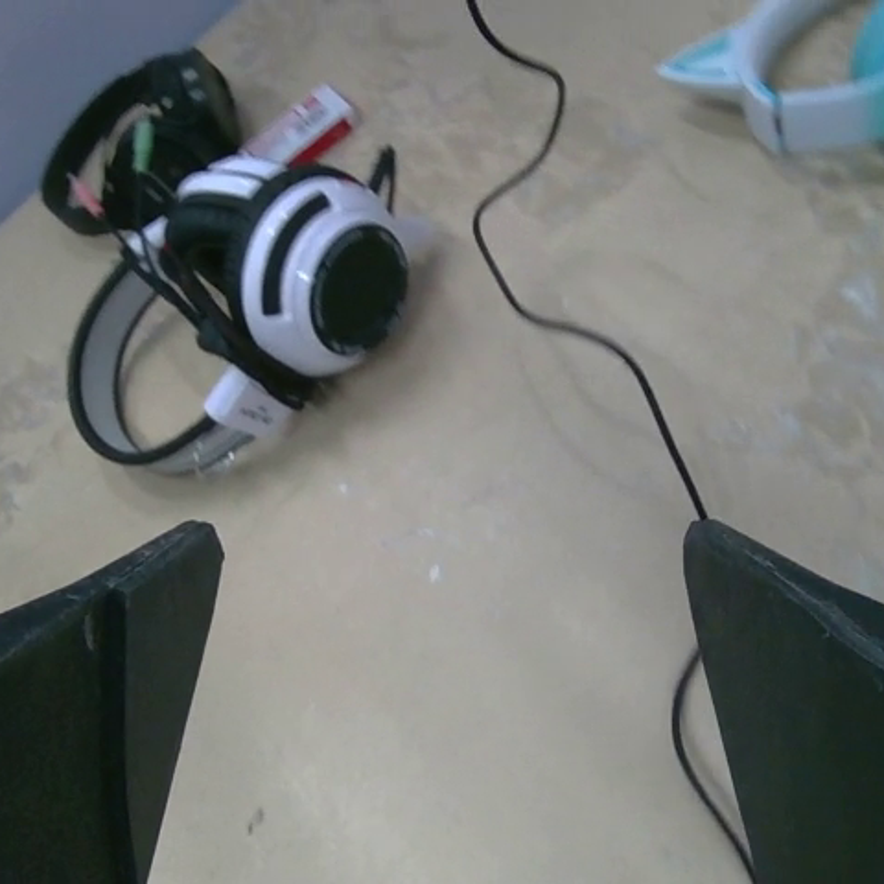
Report x, y, z in centimeters for the white-and-black headset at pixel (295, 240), relative to the camera, with axes x right, y down, z forward.

-7.5, -9.9, 36.9

